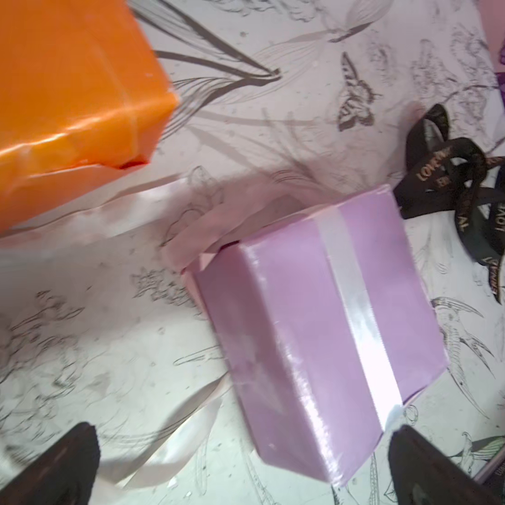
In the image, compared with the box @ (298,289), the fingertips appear lower.
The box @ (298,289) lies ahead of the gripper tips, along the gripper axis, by 0.08 metres.
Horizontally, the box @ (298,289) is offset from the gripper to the right.
